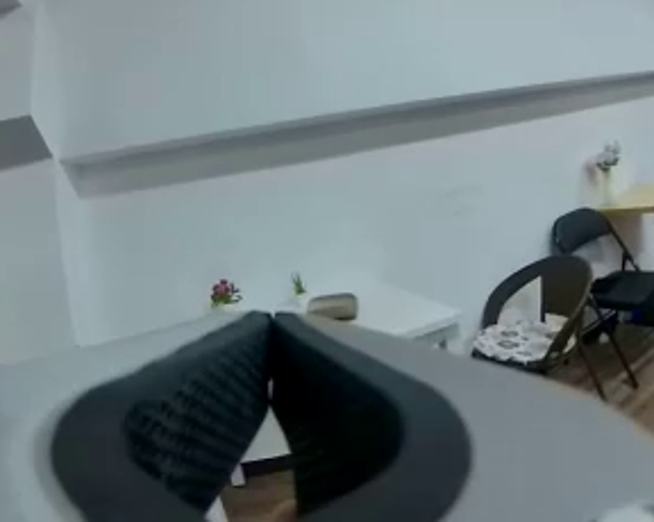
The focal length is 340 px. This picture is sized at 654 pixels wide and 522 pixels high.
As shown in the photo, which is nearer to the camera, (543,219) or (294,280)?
(294,280)

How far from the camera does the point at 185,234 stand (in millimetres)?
1371

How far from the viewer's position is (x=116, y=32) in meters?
1.052

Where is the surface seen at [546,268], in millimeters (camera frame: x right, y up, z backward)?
(1024, -89, -1565)

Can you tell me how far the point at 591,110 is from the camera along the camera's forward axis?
72.47 inches

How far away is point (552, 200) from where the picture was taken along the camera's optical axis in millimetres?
1784

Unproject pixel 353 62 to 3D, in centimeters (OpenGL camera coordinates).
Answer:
(13.5, 82.8, -129.5)

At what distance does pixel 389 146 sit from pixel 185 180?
0.939m

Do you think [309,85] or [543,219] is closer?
[309,85]

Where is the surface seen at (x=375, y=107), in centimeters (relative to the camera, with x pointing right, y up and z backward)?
(22.1, 62.3, -133.7)

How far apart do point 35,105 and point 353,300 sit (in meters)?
1.355

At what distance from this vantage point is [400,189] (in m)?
1.563

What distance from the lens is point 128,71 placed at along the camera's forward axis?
42.86 inches

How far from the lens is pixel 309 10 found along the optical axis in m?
1.231

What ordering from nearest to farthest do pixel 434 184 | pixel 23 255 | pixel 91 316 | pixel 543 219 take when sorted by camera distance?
1. pixel 23 255
2. pixel 91 316
3. pixel 434 184
4. pixel 543 219

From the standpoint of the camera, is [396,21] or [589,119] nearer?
[396,21]

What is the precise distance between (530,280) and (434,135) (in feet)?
2.765

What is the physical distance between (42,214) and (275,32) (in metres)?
1.231

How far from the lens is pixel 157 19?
1085mm

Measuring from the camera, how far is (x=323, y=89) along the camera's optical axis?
1.276 m

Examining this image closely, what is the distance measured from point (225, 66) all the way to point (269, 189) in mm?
554

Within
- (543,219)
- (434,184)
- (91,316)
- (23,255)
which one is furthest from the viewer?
(543,219)

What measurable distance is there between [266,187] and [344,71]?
601 millimetres
